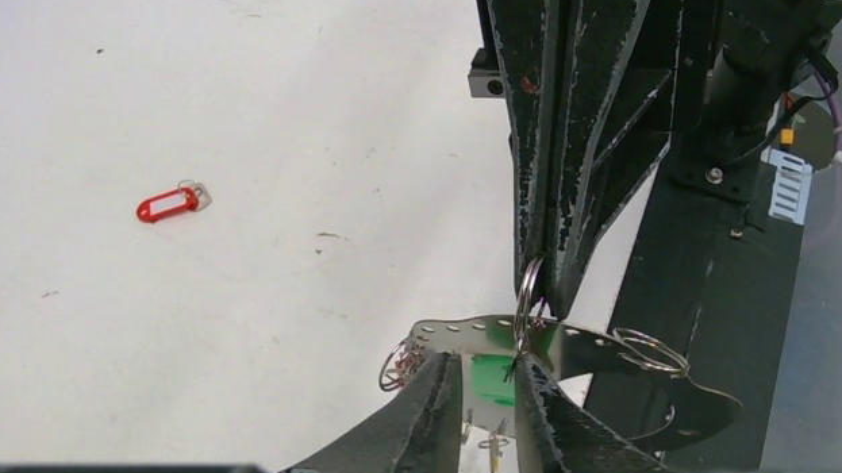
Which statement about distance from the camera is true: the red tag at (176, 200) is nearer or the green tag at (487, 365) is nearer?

the green tag is nearer

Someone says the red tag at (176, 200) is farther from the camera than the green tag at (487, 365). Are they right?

yes

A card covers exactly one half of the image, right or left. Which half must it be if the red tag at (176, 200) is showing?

right

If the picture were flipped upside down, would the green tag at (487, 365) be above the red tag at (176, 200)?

yes

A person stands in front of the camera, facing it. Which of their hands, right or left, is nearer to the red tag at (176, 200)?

right

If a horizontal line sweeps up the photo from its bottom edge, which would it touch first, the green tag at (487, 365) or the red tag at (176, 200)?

the green tag

